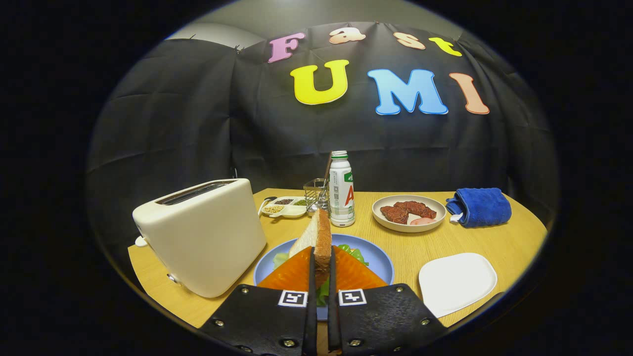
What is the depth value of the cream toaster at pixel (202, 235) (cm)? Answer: 14 cm
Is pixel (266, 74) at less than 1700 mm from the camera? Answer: yes
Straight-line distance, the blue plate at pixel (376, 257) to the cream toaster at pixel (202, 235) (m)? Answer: 0.25 m
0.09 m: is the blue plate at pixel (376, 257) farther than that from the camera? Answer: yes
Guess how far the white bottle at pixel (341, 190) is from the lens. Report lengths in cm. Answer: 36 cm
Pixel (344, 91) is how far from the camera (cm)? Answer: 61 cm
